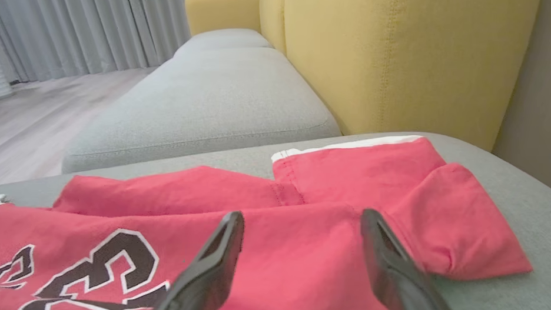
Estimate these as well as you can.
- What's the as-the-crow-flies distance from the yellow backrest at (404, 37) to the spot at pixel (45, 268)?
- Straight line: 0.551m.
- What's the distance between the spot at pixel (279, 93) and the spot at pixel (412, 5)?
- They're about 0.327m apart.
- What's the distance from my viewpoint to the yellow backrest at (404, 37)?
- 0.496m from the camera.
- need distance the spot at pixel (421, 282) to the spot at pixel (509, 305)
- It's about 0.151m.
- Tell me the distance between the camera and the spot at pixel (45, 268).
- Roughly 0.206m from the viewpoint.
- Estimate, in the real 3D scene, the distance from the spot at pixel (415, 86) to the spot at pixel (135, 50).
- Roughly 3.537m.
- How far from the camera would you say the spot at pixel (415, 86) is?
- It's 0.524m away.
